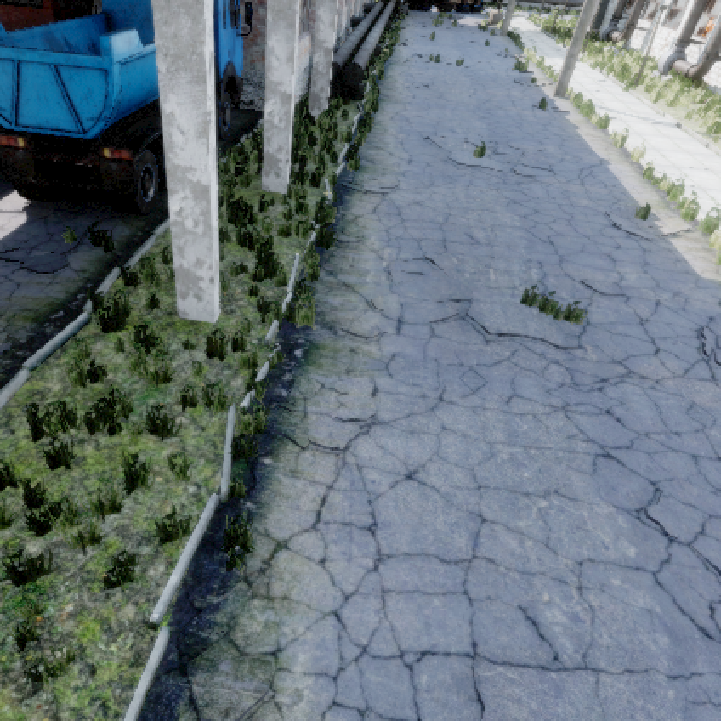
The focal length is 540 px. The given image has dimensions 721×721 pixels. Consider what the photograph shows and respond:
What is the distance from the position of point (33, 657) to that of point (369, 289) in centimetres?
753

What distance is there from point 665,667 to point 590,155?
17300mm

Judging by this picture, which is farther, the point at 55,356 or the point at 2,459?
the point at 55,356

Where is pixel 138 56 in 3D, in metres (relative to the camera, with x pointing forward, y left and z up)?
(9.93, 4.08, 5.46)

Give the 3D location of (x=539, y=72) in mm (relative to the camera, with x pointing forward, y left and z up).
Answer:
(32159, -9183, 15121)

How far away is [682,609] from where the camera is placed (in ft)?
18.0

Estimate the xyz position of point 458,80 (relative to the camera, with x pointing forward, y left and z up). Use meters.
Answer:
(27.91, -4.32, 13.02)

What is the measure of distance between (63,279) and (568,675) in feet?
29.4

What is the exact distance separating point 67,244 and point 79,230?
0.60 meters

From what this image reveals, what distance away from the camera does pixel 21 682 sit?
3.80 metres

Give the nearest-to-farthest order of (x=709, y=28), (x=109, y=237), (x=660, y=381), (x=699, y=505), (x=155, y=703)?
1. (x=155, y=703)
2. (x=699, y=505)
3. (x=660, y=381)
4. (x=109, y=237)
5. (x=709, y=28)

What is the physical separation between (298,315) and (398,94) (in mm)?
18681

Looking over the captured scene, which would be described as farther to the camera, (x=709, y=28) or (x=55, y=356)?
(x=709, y=28)

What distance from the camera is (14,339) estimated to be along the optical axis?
7339mm

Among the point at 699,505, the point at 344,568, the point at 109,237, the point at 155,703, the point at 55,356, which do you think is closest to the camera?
the point at 155,703

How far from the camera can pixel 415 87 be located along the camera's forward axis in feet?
83.5

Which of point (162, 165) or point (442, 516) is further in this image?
point (162, 165)

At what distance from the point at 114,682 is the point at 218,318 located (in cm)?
561

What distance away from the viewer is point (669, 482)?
6.95 meters

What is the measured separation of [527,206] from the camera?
47.4 feet

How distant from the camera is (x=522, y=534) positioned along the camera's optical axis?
5.92 meters

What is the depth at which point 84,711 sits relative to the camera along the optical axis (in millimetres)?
3732

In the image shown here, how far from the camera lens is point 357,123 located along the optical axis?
18281mm
